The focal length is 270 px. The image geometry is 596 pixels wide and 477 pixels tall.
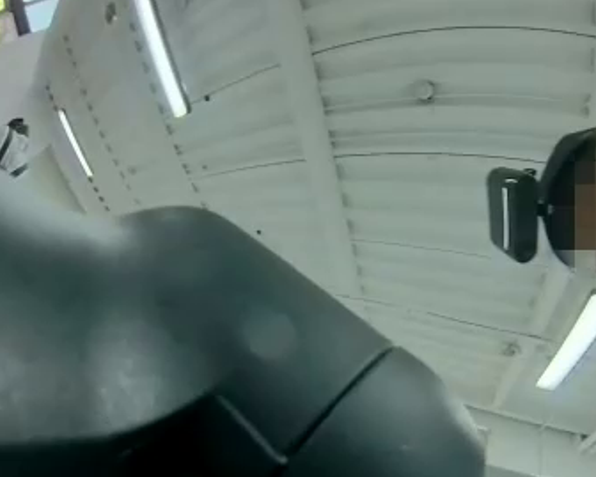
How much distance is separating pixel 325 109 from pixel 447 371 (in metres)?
2.725

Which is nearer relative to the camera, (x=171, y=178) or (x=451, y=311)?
(x=451, y=311)

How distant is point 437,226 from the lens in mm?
1704

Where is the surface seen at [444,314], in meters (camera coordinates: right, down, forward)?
(1.253, 0.613, 2.009)

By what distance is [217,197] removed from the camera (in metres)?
2.937

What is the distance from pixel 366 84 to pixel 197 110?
1.547 meters

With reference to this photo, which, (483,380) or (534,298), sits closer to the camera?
(534,298)

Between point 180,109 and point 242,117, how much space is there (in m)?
0.472

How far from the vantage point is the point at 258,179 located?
2.459 meters

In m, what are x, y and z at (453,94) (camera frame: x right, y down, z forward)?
(0.760, -0.814, 1.271)

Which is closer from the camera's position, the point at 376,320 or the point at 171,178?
the point at 376,320

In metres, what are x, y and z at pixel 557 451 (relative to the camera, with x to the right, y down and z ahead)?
(2.732, 2.110, 1.365)

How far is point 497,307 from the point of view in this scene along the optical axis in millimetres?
1649

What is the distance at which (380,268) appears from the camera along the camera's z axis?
219.6cm

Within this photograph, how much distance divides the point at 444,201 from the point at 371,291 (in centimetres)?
113.7

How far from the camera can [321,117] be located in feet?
5.862

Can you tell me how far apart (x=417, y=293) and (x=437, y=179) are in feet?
3.275

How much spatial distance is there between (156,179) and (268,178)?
1.847 metres

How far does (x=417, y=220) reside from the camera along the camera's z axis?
177.5 centimetres

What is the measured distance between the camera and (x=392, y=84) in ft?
4.743

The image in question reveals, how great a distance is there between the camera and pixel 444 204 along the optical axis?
160.1 centimetres
